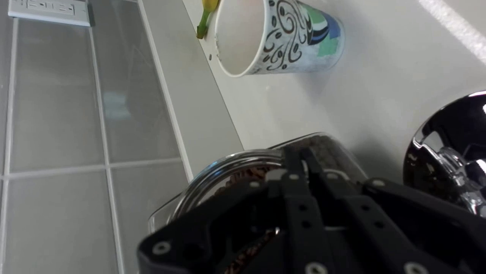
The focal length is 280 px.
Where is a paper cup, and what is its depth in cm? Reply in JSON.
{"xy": [279, 36], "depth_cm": 23.0}
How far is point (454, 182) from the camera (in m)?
0.199
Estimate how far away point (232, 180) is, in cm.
19.9
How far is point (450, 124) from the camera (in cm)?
20.1
